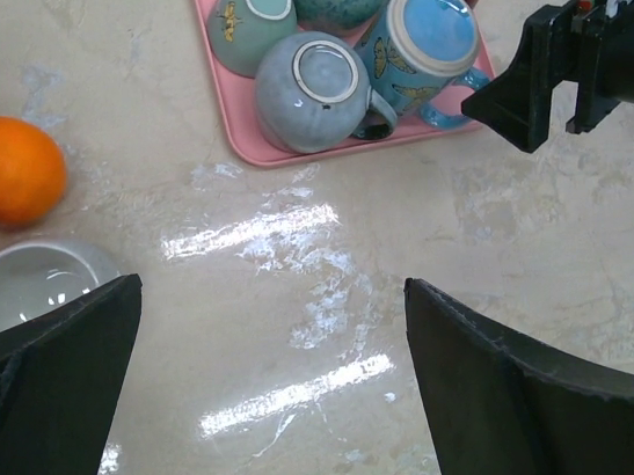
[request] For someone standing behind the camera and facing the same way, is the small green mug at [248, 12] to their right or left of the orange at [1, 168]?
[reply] Right.
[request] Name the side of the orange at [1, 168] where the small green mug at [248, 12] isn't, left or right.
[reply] Left.
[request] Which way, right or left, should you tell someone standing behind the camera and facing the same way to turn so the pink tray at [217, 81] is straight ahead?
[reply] Left.
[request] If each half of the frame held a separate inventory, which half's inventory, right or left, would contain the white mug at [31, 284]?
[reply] Left.
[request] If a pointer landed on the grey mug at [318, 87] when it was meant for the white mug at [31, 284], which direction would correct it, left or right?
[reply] Left.
